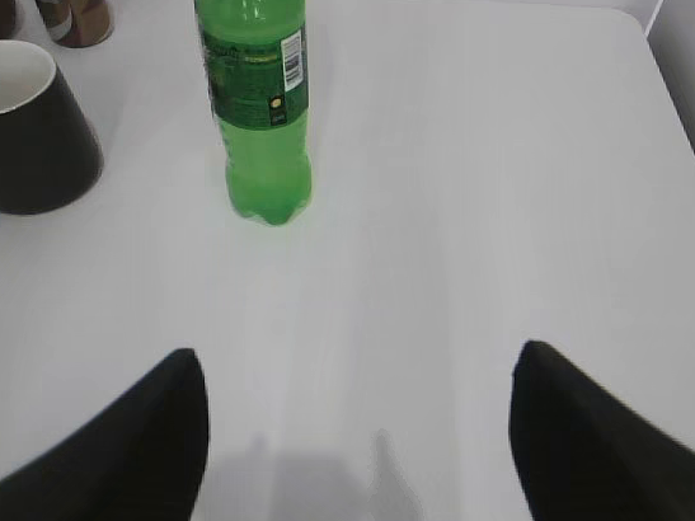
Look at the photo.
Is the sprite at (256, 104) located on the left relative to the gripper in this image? yes
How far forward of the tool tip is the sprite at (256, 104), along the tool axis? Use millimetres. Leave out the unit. 262
